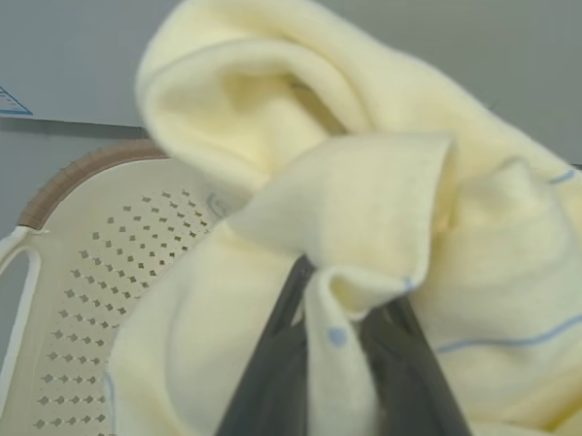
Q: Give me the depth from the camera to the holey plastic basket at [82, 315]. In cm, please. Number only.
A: 32.9
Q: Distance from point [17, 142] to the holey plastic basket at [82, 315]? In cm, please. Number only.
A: 22.5
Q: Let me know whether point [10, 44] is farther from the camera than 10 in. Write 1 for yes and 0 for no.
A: 1
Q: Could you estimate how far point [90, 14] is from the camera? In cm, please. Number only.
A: 28.4
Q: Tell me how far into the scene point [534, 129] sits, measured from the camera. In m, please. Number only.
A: 0.326
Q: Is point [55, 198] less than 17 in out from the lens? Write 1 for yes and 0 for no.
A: 1
